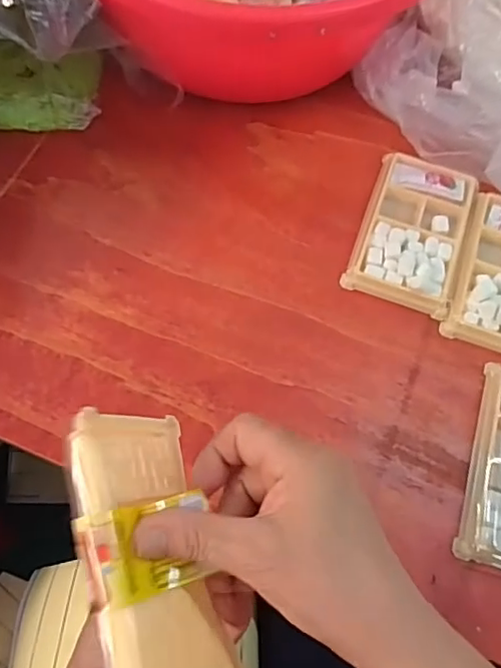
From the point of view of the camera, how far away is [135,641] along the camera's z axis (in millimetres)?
207

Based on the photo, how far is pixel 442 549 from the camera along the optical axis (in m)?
0.357

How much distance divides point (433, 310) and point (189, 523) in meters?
0.271

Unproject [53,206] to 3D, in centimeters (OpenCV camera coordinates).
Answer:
(-15.7, -10.0, 44.4)

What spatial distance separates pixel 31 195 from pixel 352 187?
258mm

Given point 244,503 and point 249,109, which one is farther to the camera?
point 249,109

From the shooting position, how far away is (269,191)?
0.469 m

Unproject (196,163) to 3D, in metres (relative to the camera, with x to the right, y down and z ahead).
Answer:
(-0.046, -0.139, 0.472)

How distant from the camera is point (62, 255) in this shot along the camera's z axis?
42.6 centimetres

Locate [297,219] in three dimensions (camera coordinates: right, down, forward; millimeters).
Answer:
(35, -89, 458)

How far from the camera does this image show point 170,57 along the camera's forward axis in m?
0.462

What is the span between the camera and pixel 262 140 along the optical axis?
0.489m

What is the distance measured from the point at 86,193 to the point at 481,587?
39.8 cm

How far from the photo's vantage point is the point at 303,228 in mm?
454

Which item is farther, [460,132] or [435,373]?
[460,132]

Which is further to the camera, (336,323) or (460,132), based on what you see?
(460,132)

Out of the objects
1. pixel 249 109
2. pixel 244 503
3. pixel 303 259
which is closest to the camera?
pixel 244 503

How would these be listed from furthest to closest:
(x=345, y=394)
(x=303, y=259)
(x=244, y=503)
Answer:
(x=303, y=259) > (x=345, y=394) > (x=244, y=503)

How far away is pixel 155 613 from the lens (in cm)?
22.2

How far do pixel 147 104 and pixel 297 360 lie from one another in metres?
0.253

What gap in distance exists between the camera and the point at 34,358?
387mm

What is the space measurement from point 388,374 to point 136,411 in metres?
0.179

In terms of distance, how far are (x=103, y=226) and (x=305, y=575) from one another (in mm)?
315
